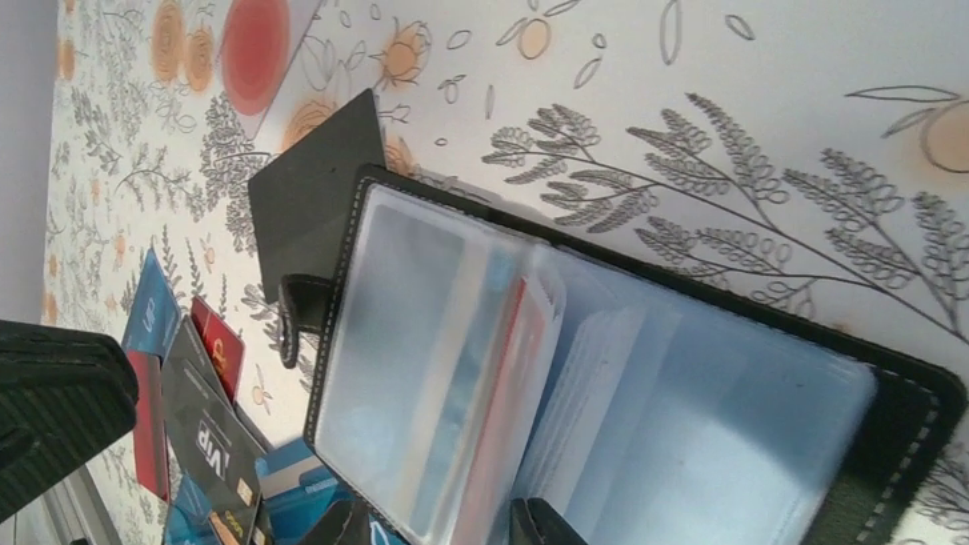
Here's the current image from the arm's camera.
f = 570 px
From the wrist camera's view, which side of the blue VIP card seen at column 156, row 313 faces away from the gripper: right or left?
left

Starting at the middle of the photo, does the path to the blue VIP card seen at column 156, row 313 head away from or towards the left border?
towards

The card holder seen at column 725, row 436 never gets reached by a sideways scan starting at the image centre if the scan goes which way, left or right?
left

